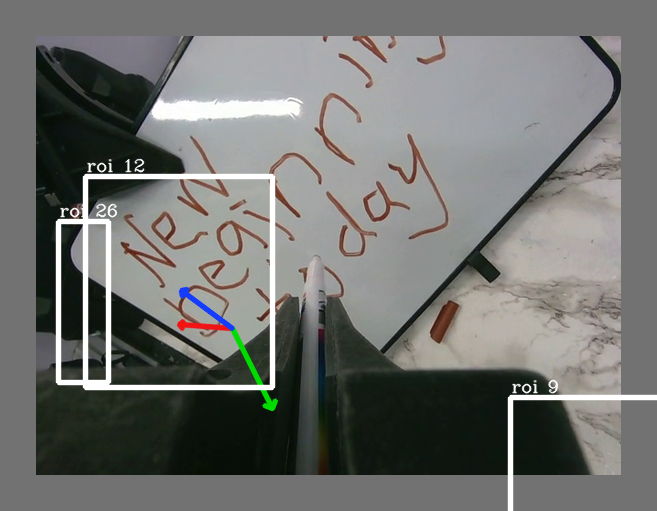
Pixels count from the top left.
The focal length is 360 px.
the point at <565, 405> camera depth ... 32 millimeters
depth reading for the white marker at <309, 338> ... 118 millimeters
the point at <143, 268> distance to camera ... 327 millimeters
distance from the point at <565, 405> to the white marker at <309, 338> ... 91 millimeters
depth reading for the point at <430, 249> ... 326 millimeters
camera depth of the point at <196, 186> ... 306 millimeters
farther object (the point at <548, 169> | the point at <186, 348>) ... The point at <186, 348>
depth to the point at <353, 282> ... 336 millimeters
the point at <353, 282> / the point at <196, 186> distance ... 163 millimeters
